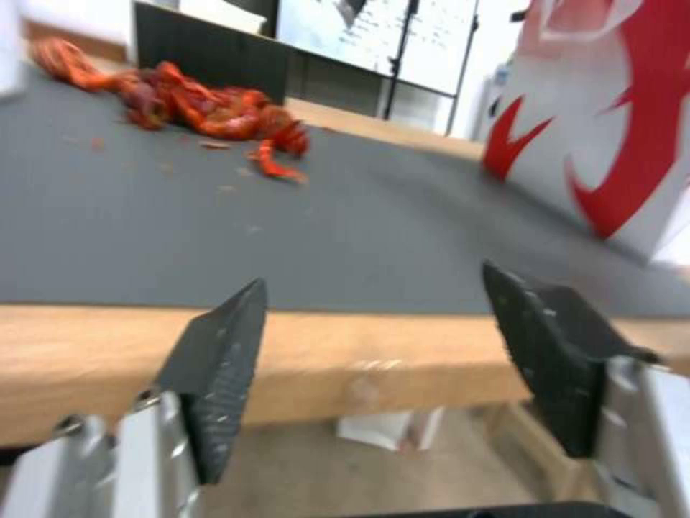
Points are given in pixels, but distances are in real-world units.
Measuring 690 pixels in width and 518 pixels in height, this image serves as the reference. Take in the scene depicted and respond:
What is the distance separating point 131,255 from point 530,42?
1.830 ft

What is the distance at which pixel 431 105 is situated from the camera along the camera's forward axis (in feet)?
10.209

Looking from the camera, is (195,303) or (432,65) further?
(432,65)

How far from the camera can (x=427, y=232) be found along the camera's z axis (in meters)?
0.290

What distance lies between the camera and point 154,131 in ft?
0.987

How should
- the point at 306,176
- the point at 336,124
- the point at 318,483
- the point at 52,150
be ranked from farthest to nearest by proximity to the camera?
the point at 318,483
the point at 336,124
the point at 306,176
the point at 52,150

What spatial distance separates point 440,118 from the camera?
3.164 meters

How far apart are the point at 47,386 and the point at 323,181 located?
24.1cm

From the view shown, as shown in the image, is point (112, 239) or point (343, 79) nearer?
point (112, 239)

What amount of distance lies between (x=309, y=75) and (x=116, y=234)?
268.9 centimetres

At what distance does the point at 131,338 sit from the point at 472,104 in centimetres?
335.2

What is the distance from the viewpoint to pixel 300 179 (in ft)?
1.010

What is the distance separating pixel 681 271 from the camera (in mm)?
388

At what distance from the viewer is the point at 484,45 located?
287.5 centimetres

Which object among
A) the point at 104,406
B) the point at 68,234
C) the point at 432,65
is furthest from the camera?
the point at 432,65

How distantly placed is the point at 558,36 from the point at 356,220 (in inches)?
15.03

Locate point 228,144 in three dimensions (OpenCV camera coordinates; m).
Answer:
(-0.109, -0.084, 0.328)

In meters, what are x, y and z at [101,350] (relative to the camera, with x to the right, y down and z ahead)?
(-0.083, 0.022, 0.118)

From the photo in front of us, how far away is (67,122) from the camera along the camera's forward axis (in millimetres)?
268

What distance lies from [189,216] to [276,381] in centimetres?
10.5

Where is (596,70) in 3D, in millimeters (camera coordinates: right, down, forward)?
(300, -172, 410)

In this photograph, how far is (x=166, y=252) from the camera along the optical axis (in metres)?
0.169
